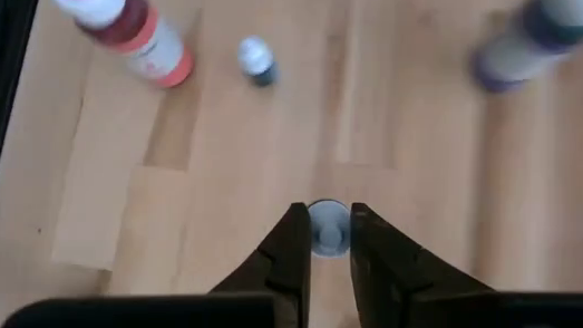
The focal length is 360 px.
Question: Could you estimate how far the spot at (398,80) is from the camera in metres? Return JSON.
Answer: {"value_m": 0.231}

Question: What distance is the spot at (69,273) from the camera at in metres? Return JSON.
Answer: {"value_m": 0.234}

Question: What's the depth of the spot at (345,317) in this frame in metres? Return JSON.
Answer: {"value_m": 0.218}

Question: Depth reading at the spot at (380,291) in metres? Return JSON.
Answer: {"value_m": 0.072}

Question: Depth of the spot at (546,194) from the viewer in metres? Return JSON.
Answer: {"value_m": 0.216}

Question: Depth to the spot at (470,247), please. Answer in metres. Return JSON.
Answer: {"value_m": 0.217}

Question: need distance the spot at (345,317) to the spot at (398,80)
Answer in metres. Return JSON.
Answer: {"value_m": 0.151}

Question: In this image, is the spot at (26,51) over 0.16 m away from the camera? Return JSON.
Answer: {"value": true}

